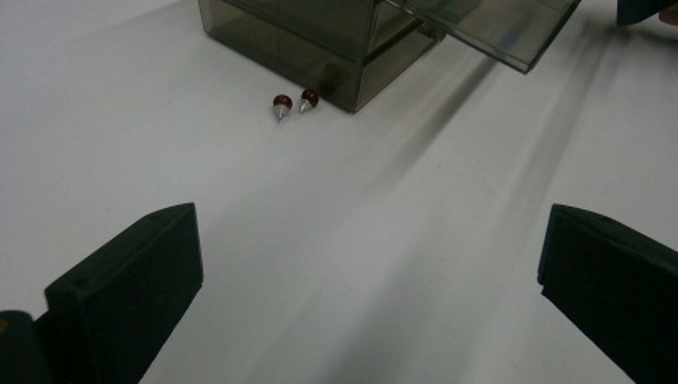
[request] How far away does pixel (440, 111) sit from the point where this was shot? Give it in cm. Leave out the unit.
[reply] 23.0
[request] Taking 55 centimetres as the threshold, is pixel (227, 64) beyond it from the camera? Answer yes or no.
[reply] no
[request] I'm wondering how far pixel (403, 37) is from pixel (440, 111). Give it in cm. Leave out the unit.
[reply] 5.3
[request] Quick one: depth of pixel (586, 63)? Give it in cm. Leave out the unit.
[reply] 29.3
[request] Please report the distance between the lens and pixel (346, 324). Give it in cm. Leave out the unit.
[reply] 14.1
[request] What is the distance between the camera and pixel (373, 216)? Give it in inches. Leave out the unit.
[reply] 6.9
